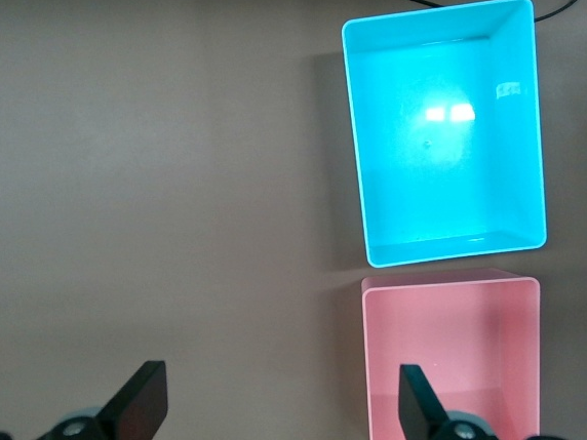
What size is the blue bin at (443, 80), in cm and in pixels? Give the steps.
True span ~ 32.4 cm
Opposite edges: (436, 9), (463, 255)
Apparent span = sqrt((463 - 436)**2 + (255 - 9)**2) = 247 px
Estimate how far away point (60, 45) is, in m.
0.603
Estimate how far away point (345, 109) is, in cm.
60.8
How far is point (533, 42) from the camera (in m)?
0.495
